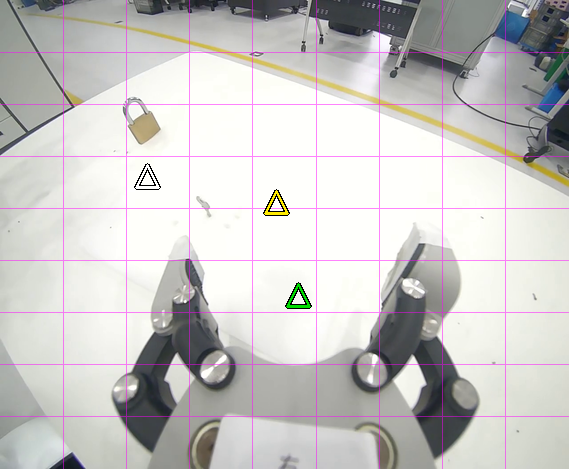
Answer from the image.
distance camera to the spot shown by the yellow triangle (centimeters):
28.7
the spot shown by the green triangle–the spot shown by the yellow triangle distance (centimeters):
12.6
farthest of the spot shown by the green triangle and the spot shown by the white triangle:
spot shown by the white triangle
